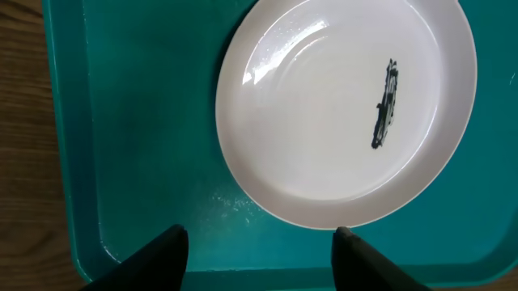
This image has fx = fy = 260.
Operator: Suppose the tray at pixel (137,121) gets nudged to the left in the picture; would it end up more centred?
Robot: no
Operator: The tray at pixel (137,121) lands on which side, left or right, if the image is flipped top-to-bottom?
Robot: left
